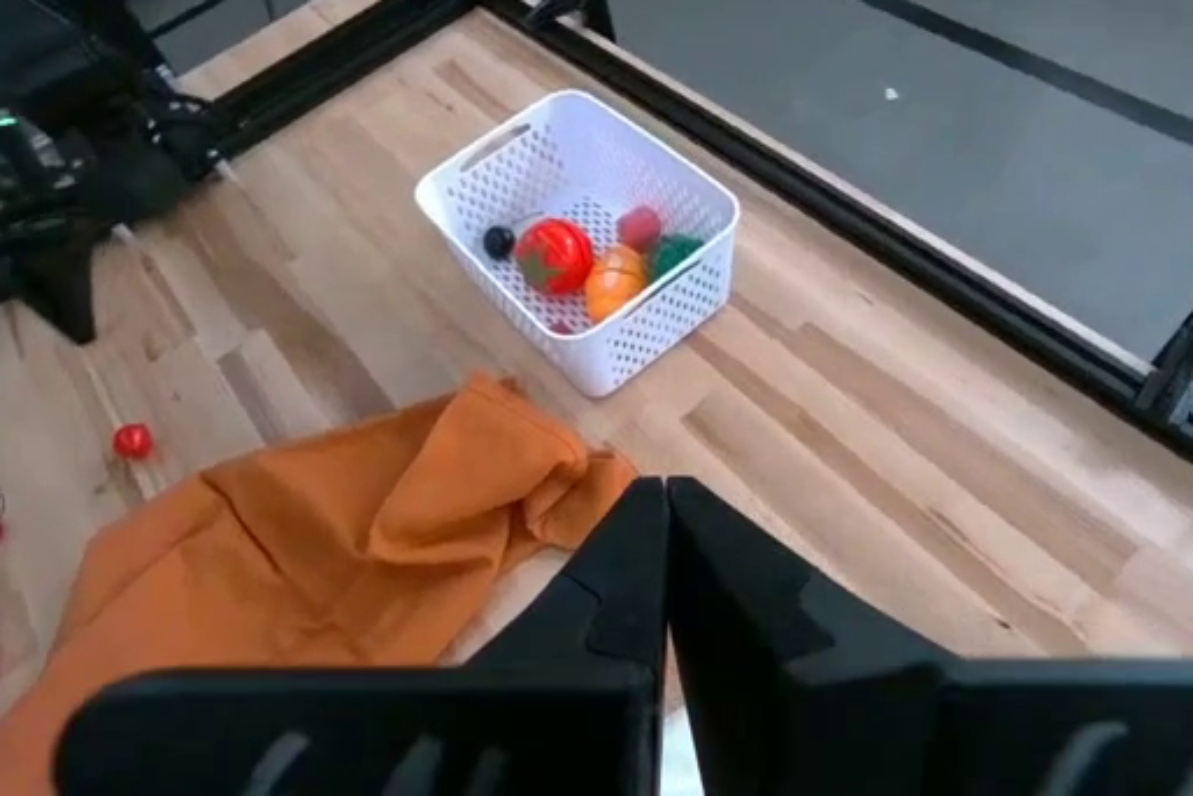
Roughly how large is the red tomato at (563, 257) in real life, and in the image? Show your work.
Actual span ≈ 5.5 cm
Opposite edges: (515, 257), (591, 257)
Span in the image = 591 − 515 = 76 px
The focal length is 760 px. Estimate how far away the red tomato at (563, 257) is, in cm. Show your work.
Distance from the camera = focal length × actual span ÷ span in the image = 760 × 5.5 ÷ 76 = 55.0 cm
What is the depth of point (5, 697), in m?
0.461
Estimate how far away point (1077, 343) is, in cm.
45.5
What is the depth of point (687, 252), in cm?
50.2
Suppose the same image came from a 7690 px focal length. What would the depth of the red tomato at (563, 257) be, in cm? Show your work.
Distance from the camera = focal length × actual span ÷ span in the image = 7690 × 5.5 ÷ 76 = 556.5 cm
